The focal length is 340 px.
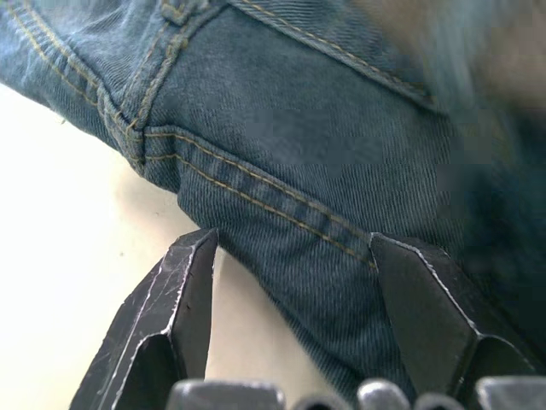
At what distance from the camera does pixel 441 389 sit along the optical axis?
66mm

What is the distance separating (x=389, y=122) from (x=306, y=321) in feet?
0.200

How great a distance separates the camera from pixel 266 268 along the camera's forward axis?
9.6cm

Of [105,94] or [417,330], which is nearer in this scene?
[417,330]

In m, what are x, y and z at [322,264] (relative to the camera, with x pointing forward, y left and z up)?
(0.094, -0.014, -0.016)

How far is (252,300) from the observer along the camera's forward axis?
112mm

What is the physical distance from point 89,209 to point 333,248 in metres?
0.095

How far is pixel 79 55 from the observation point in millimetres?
118

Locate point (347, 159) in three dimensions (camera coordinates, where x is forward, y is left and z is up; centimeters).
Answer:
(9.8, -2.2, 1.3)

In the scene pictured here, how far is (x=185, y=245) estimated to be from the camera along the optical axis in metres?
0.081

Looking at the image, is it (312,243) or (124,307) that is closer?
(124,307)

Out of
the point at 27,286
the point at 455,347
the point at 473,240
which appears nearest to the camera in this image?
the point at 455,347

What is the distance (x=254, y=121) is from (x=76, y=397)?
0.080m

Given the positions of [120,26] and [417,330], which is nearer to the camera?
[417,330]

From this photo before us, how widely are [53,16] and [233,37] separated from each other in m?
0.084

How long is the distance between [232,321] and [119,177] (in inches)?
2.85

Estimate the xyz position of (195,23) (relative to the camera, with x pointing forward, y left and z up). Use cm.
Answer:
(11.6, 2.7, 6.4)

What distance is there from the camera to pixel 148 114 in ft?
0.345

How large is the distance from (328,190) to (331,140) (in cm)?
1.5

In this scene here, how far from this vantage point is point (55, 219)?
12.9cm

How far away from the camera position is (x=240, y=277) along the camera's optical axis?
115mm

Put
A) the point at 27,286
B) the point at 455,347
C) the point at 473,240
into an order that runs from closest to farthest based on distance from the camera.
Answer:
the point at 455,347 → the point at 473,240 → the point at 27,286

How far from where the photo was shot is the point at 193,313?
0.230ft
